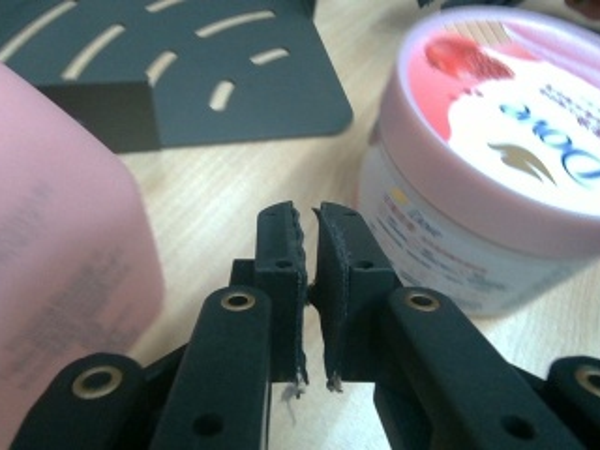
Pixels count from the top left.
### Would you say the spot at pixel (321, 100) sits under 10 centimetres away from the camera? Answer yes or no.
no

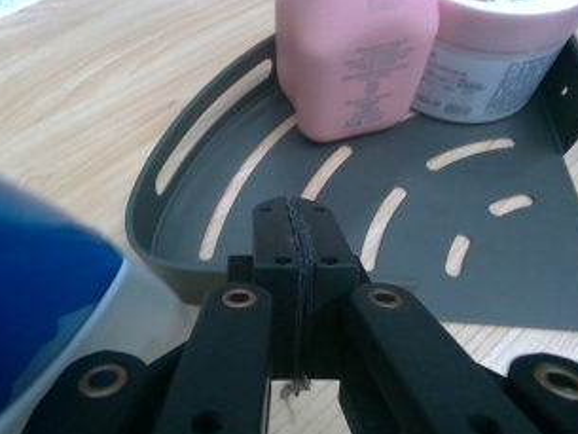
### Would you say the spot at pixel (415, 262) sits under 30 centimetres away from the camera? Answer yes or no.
yes

